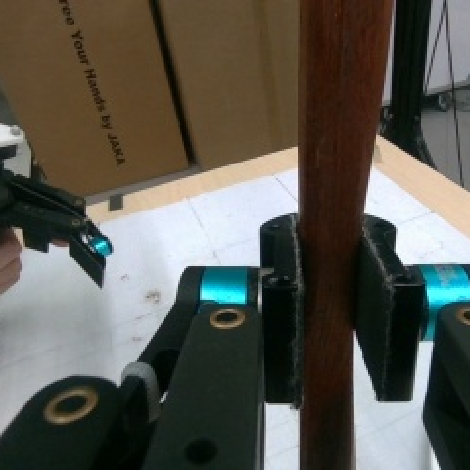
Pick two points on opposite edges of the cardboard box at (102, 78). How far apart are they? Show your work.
True span ≈ 59.3 cm
Edge pixels: (11, 101), (161, 65)
Span in the image = sqrt((161 - 11)^2 + (101 - 65)^2) = 154 px
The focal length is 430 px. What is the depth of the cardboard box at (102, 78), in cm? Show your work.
Depth = focal length * true span / span in the image = 430 * 59.3 / 154 = 165.6 cm
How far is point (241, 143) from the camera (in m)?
2.01
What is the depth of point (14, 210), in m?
0.31
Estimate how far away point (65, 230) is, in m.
0.31
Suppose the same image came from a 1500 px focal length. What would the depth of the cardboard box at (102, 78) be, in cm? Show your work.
Depth = focal length * true span / span in the image = 1500 * 59.3 / 154 = 577.6 cm
